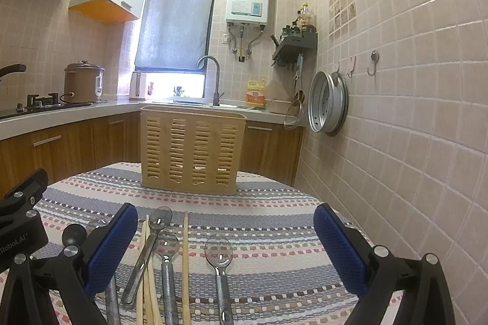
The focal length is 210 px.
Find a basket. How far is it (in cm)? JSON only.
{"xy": [192, 150], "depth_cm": 36.2}
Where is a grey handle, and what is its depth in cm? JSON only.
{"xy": [112, 307], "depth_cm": 13.5}
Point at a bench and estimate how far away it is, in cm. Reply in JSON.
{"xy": [297, 234], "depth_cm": 29.1}
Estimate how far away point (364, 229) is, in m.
0.483
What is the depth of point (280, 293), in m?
0.184
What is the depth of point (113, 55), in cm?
150.0
